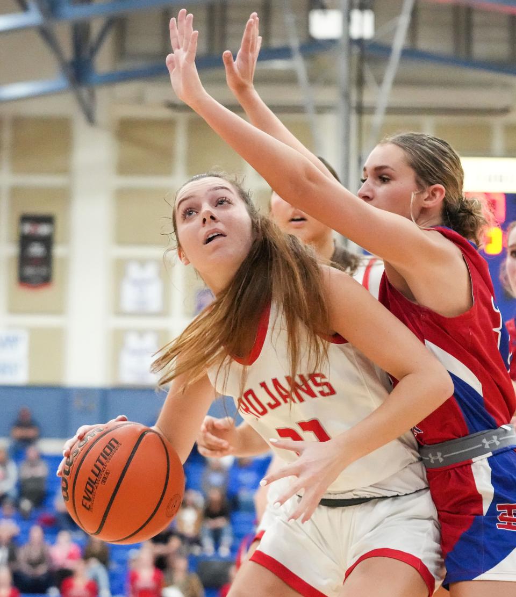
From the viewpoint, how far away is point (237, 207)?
246 centimetres

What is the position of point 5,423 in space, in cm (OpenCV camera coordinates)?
(-449, 221, 1412)

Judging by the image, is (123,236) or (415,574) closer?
(415,574)

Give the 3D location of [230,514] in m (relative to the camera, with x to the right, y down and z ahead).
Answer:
(-0.40, 3.16, 11.65)

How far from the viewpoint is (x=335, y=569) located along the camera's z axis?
2.36 meters

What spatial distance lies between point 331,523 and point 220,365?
0.57m

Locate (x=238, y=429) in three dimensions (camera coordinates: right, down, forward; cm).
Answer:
(-8, 51, 311)

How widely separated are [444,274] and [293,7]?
13269 mm

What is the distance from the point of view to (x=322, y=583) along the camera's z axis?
7.75ft

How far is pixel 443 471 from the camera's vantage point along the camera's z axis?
2248 millimetres

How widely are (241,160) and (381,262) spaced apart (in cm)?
1133

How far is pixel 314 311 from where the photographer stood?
221cm

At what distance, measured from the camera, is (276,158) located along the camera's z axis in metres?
2.05

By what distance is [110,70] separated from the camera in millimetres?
14539

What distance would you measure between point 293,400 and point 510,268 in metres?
1.23

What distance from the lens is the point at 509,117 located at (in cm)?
1420

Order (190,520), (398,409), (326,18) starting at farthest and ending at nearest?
(326,18), (190,520), (398,409)

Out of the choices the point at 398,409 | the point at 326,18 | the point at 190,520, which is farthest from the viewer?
the point at 326,18

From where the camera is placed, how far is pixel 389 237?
207 cm

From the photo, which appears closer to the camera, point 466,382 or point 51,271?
point 466,382

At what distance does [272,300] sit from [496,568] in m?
0.94

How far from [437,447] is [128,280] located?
12.4m
